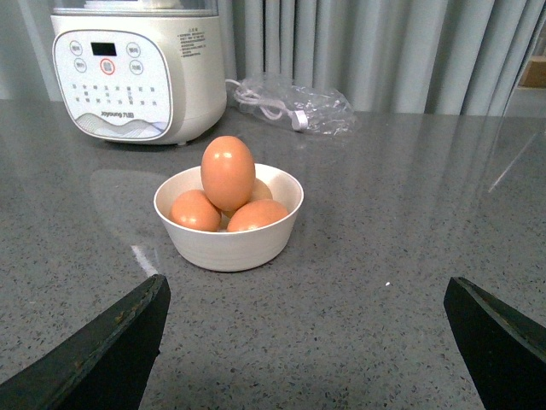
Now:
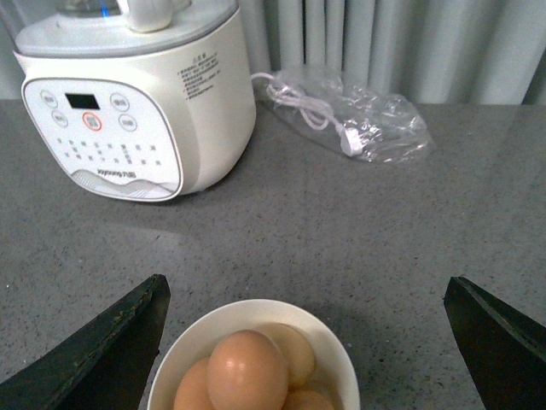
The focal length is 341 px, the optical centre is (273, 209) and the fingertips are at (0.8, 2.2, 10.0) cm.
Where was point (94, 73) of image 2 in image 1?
[117, 26]
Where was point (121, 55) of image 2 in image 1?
[139, 16]
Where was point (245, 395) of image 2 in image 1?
[228, 178]
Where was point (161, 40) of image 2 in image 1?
[168, 11]
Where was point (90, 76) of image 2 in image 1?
[114, 28]
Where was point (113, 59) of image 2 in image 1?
[133, 17]
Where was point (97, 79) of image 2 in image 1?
[119, 31]
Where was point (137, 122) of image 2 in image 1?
[144, 67]
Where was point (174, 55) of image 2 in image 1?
[176, 22]
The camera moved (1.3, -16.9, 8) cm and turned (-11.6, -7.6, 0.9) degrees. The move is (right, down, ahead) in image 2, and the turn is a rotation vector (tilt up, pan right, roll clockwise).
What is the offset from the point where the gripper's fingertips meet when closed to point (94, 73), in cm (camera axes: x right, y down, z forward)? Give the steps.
Same point in image 1: (117, 26)
Lens distortion: small
Corrected for the turn = (117, 26) rotated by (11.6, 7.6, -0.9) degrees = (148, -59)
Shift in y = -59 - 73 = -132 px
Pixels from centre = -59 - 209 = -268 px
Depth = (focal length * move down - pixels from centre * move ahead) / shift = (341 * (-16.9) - (-268) * 8) / (-132) = (-5762.9 - (-2144)) / (-132) = -3618.9 / (-132) = 27.4 cm
Right of the camera: about -14.6 cm
Down from the camera: about -11.0 cm
From the fingertips = (right, down, depth) - fingertips = (-14.6, -11.0, 27.4) - (0.8, 2.2, 10.0) = (-15.4, -13.2, 17.4) cm
Between the fingers? no
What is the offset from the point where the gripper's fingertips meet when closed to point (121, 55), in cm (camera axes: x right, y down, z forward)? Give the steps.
Same point in image 1: (139, 16)
Lens distortion: small
Corrected for the turn = (139, 16) rotated by (11.6, 7.6, -0.9) degrees = (170, -74)
Shift in y = -74 - 55 = -129 px
Pixels from centre = -74 - 209 = -283 px
Depth = (focal length * move down - pixels from centre * move ahead) / shift = (341 * (-16.9) - (-283) * 8) / (-129) = (-5762.9 - (-2264)) / (-129) = -3498.9 / (-129) = 27.1 cm
Right of the camera = (x - centre x) * depth / focal length = (121 - 273) * 27.1 / 341 = -12.1 cm
Down from the camera = (y - centre y) * depth / focal length = (55 - 209) * 27.1 / 341 = -12.2 cm
From the fingertips = (right, down, depth) - fingertips = (-12.1, -12.2, 27.1) - (0.8, 2.2, 10.0) = (-12.9, -14.4, 17.1) cm
Between the fingers? no
